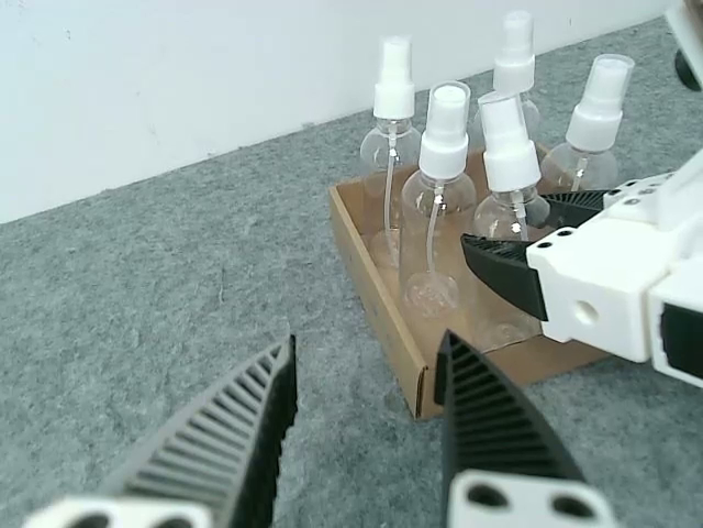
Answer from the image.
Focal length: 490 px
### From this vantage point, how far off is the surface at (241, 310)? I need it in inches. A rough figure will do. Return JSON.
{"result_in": 14}

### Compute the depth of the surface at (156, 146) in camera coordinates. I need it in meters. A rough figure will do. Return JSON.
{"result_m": 0.50}

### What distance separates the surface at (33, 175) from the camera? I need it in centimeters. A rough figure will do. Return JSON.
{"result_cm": 47}

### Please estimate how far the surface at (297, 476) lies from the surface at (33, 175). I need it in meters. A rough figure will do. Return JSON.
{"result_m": 0.39}

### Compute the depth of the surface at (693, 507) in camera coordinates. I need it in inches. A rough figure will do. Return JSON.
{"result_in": 9}

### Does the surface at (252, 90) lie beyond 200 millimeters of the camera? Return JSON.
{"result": true}

